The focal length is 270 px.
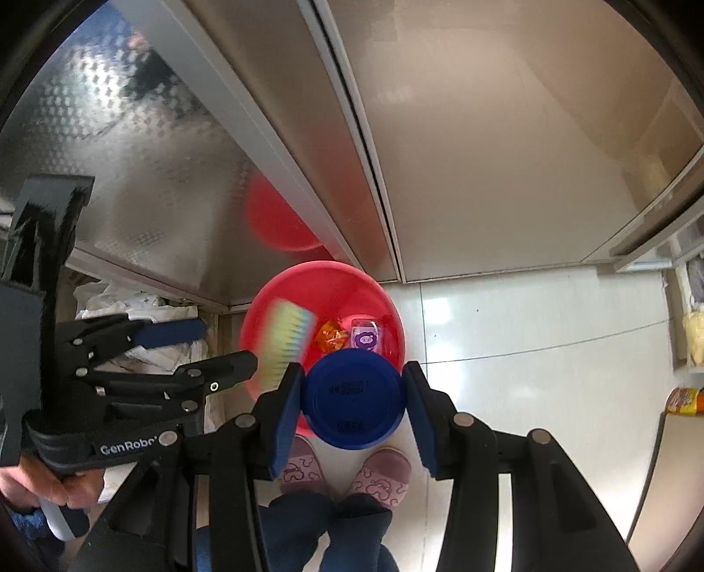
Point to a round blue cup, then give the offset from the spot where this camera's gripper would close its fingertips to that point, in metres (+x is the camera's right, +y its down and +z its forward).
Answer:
(352,396), offset (-0.002, 0.000, -0.032)

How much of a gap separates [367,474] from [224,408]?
0.317m

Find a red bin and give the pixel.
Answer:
[387,317]

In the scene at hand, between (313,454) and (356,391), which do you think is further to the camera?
(313,454)

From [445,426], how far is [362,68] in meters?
0.153

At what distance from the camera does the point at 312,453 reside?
0.461 m

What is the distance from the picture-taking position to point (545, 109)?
102 millimetres

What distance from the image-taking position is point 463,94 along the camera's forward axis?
107 mm

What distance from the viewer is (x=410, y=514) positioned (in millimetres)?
400

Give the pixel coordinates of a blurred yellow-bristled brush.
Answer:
(286, 343)

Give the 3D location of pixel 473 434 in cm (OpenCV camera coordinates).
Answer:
(3.4, 3.9, 6.4)

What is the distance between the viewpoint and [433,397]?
0.280 ft

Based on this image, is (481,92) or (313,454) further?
(313,454)

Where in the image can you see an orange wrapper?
(332, 339)

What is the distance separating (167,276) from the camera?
1.060 ft

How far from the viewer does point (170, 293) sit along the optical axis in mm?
366

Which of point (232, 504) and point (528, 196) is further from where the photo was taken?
point (528, 196)

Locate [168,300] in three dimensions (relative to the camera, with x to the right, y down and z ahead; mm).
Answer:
(-331, 2, 393)

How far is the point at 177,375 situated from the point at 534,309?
54.6 centimetres

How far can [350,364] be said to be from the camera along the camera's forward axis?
0.331 ft

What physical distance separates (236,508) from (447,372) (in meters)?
0.463

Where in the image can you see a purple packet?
[365, 337]
